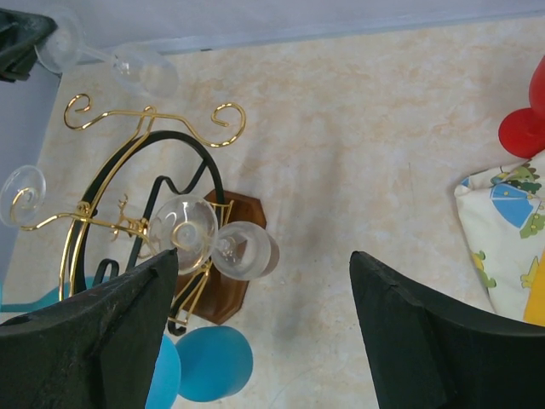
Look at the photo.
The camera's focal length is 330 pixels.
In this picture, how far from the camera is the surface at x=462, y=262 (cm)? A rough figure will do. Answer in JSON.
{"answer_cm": 45}
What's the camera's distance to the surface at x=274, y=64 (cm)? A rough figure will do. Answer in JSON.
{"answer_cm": 62}
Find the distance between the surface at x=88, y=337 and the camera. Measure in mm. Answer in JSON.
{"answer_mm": 75}
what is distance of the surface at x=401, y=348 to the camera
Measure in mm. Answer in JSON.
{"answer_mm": 93}
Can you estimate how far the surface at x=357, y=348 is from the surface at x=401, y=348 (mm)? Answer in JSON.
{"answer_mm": 419}
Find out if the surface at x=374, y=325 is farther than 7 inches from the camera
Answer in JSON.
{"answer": false}
